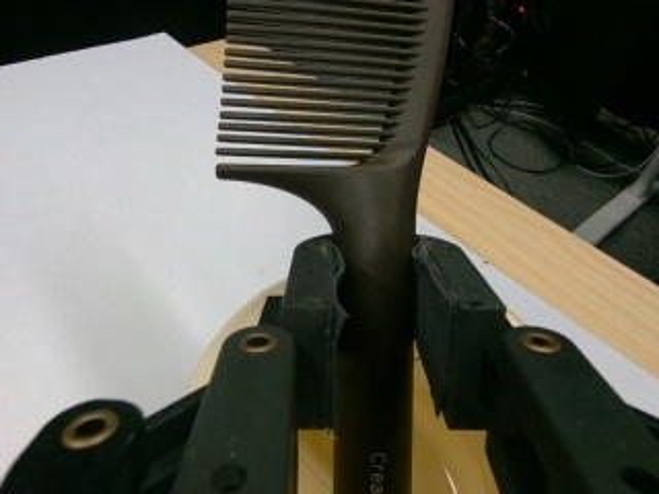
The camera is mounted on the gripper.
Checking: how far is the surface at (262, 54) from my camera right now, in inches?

About 3.4 inches

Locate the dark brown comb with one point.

(369, 173)

